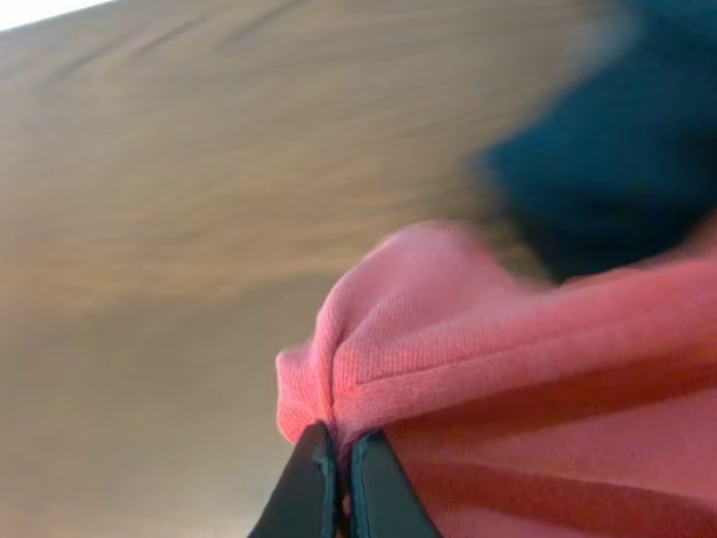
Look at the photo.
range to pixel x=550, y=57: 408 millimeters
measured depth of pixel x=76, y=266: 448 millimeters
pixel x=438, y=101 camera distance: 418 millimeters
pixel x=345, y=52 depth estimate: 458 millimeters
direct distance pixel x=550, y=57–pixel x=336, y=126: 169 millimeters
